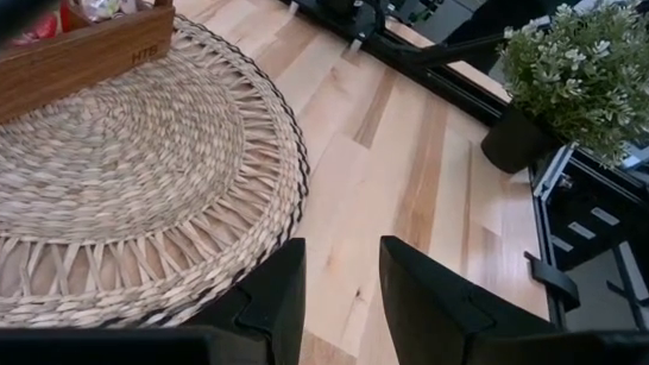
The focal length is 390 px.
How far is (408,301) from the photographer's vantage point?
0.270ft

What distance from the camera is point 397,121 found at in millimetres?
497

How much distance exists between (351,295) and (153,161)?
0.611 ft

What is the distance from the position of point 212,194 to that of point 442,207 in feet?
0.820

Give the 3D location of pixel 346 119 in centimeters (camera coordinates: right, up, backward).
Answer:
(2.5, 7.3, -45.2)

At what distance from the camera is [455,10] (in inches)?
129.65

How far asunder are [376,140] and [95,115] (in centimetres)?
28.4

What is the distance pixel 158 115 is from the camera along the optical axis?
324mm

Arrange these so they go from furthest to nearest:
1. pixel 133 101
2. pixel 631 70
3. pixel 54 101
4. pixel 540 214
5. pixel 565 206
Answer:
pixel 565 206
pixel 540 214
pixel 631 70
pixel 133 101
pixel 54 101

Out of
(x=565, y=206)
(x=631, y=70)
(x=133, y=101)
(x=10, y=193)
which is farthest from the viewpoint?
(x=565, y=206)

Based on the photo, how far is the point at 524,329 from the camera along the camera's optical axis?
5.9 centimetres

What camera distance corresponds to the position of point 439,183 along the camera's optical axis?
17.65 inches

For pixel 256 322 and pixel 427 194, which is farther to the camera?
pixel 427 194

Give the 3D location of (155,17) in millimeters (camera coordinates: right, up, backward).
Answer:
(-147, 144, -329)

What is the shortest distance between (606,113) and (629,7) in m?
0.107

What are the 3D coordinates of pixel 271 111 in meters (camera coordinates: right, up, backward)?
(-0.054, 0.073, -0.392)

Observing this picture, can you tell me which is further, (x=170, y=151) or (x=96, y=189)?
(x=170, y=151)

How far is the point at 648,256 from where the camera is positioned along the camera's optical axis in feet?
7.304

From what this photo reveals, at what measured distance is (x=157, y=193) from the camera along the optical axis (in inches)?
10.99

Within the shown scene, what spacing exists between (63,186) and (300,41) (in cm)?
36.3

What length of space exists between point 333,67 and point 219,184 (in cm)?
27.7

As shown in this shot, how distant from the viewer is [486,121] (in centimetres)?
60.0

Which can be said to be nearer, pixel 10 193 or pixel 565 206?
pixel 10 193
